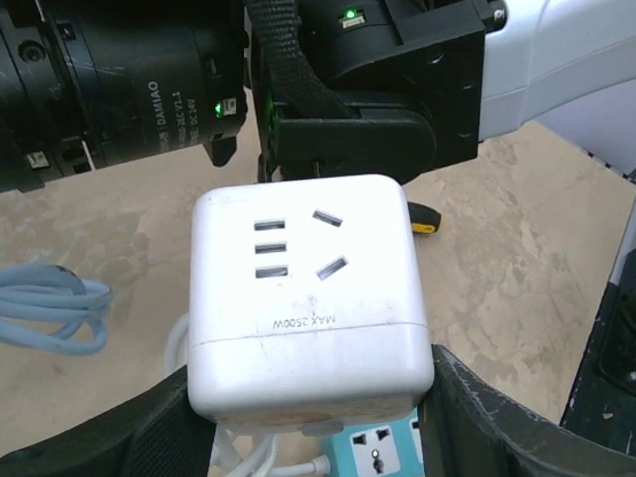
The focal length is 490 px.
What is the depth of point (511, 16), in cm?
15.0
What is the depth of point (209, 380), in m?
0.101
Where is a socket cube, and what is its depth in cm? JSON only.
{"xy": [303, 291], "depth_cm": 10.8}
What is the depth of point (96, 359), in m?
0.380
